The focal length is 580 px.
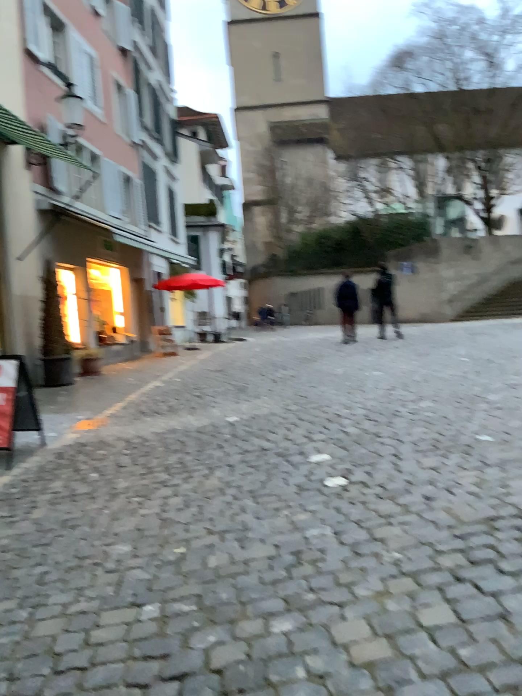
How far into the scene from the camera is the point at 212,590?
2.61 m

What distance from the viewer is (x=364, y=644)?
2068 mm

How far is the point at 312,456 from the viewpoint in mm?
4305

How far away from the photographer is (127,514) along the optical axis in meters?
3.68

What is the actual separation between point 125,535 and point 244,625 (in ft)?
4.17

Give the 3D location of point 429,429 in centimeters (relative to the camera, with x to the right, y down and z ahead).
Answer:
(134, 71, 455)

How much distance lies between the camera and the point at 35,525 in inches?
145

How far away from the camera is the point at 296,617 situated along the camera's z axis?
7.54 feet

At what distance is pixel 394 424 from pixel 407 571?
241 centimetres

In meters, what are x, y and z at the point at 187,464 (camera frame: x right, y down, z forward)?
(-0.57, 0.98, 4.53)

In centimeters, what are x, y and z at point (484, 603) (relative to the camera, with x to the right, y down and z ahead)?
(86, 101, 222)

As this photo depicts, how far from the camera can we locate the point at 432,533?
2.85m

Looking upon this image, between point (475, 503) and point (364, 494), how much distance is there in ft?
2.09

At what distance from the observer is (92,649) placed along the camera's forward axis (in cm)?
229

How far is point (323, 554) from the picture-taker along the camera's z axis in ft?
9.11
